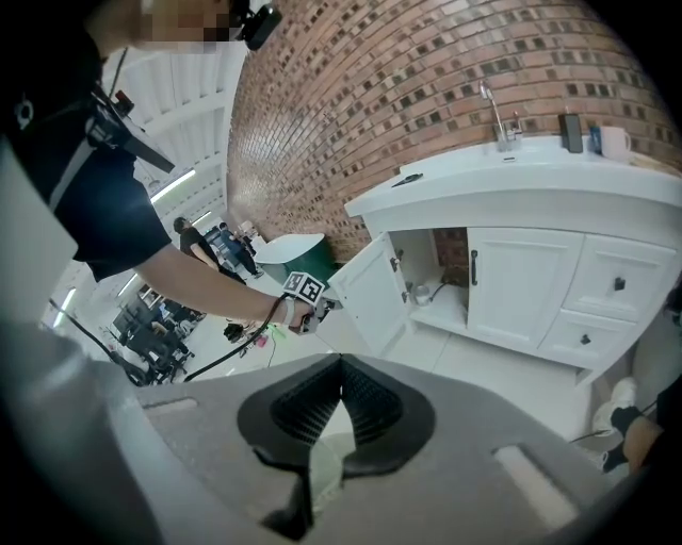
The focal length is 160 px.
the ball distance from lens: not visible
open door pixel: [374, 291]
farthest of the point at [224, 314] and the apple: not visible
